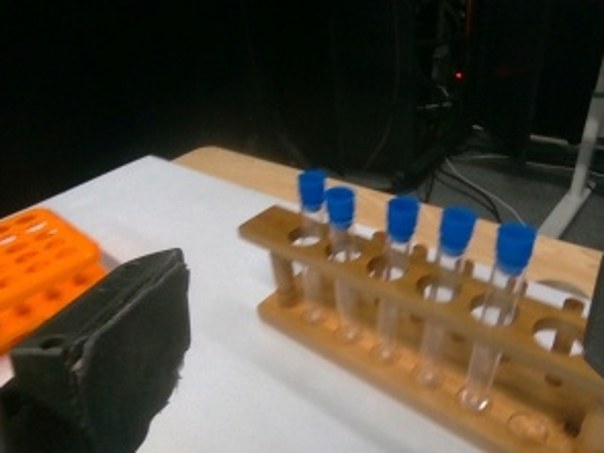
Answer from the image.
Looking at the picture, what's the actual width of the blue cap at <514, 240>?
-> 0.6 inches
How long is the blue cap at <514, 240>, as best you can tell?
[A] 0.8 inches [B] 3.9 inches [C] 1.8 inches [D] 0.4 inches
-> [A] 0.8 inches
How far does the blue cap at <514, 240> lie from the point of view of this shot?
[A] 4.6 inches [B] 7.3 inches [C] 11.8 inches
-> [B] 7.3 inches
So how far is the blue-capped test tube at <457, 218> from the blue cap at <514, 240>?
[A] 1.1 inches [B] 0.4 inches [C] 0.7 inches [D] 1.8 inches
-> [A] 1.1 inches
